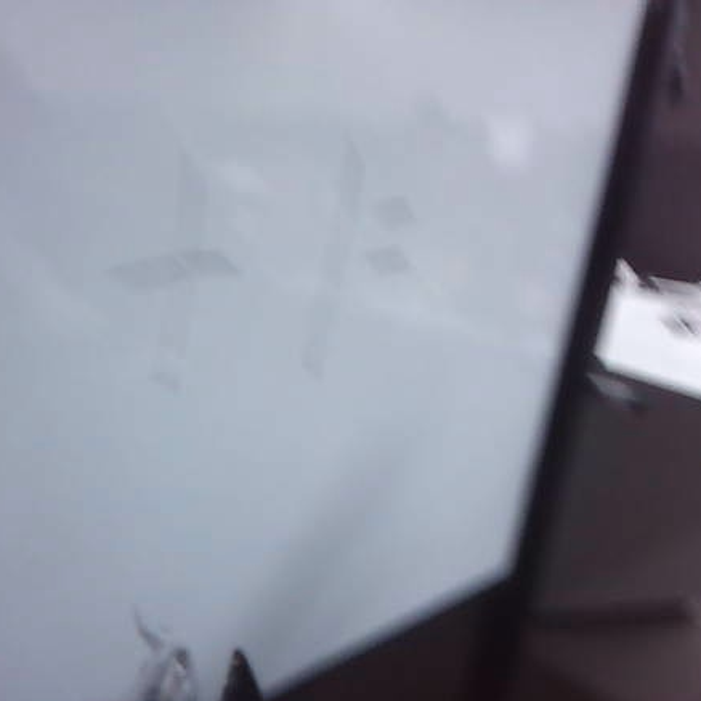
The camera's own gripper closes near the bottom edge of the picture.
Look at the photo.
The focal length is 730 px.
What distance lies between the whiteboard located at <161, 308> and the tips of the gripper?
~0.255 meters

